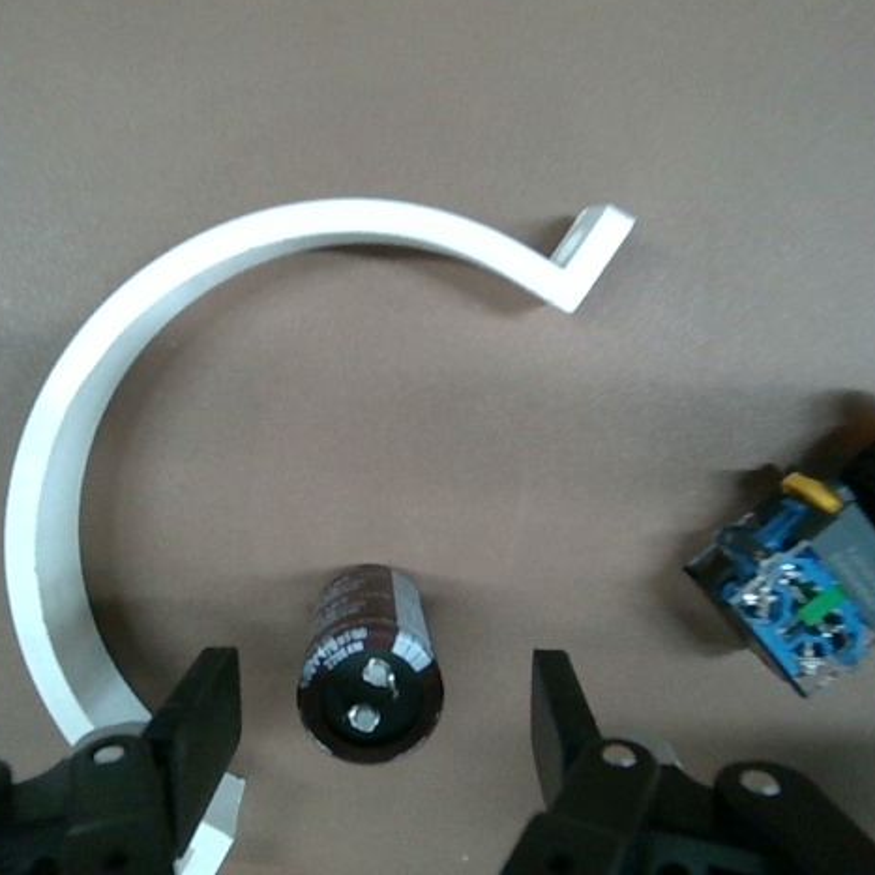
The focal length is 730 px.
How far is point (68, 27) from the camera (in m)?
0.171
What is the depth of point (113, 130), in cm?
17.4
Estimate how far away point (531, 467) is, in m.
0.192
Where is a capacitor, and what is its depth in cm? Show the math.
Position in the image: (371, 688)
Endpoints: (299, 682), (432, 648)
Size in pixels = √((432 - 299)² + (682 - 648)²) = 137 px
Physical size ≈ 2.7 cm
Distance from the camera = focal length · physical size / size in pixels = 730 · 2.7 / 137 = 14.4 cm
